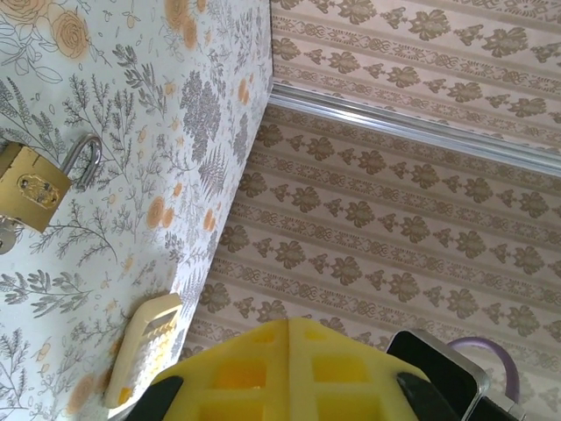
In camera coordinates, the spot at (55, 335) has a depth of 28.2 centimeters.
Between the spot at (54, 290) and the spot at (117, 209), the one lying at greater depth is the spot at (117, 209).
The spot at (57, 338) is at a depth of 28.6 centimeters.
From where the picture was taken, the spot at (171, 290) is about 53.5 centimeters away.
